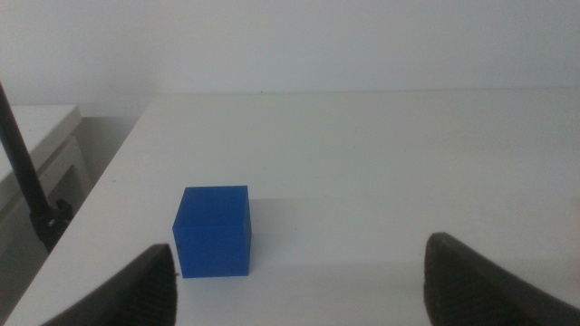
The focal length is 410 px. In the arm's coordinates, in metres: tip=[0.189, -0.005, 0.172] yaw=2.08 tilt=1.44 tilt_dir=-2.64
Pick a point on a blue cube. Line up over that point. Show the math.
Blue cube: at (213, 231)
Spot straight below the gripper: below the picture
Gap right in the picture ≈ -0.060 m
Gap up in the picture ≈ 0.148 m
Picture right, in the arm's axes = (cos(yaw), sin(yaw)) = (cos(2.08), sin(2.08)) = (-0.487, 0.873)
Picture up, in the arm's axes = (-sin(yaw), cos(yaw)) = (-0.873, -0.487)
Move = gap right × picture right + gap up × picture up = -0.060 × (-0.487, 0.873) + 0.148 × (-0.873, -0.487) = (-0.100, -0.124) m
New position = tip + move = (0.189, -0.005) + (-0.100, -0.124) = (0.089, -0.129) m
Distance to move = √((-0.100)² + (-0.124)²) = 0.159 m
Lined up to begin with (within 0.02 m)? 0.159 ≥ 0.02, so no
